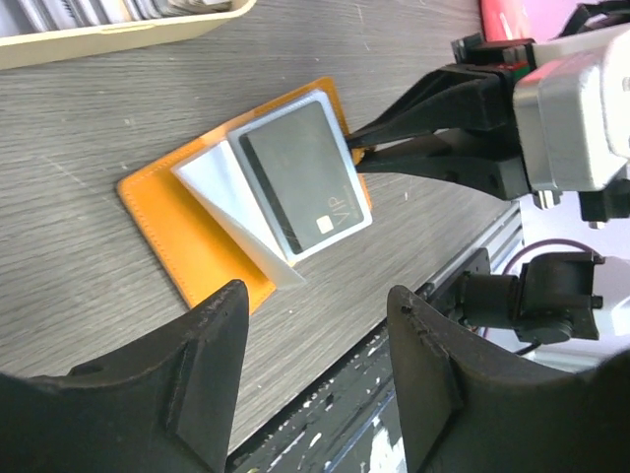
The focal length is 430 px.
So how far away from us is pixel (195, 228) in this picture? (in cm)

24

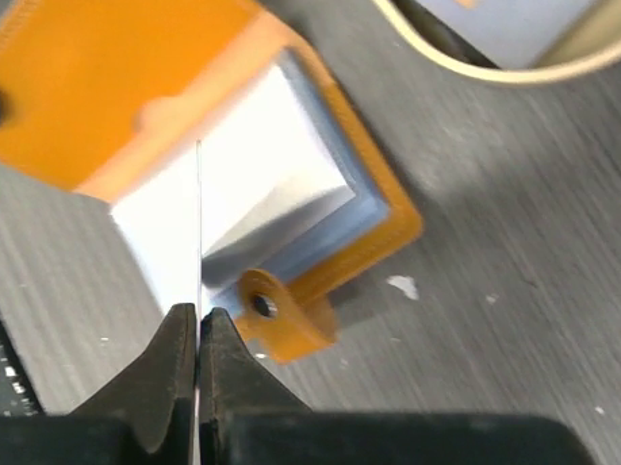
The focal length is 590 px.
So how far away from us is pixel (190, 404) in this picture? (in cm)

8

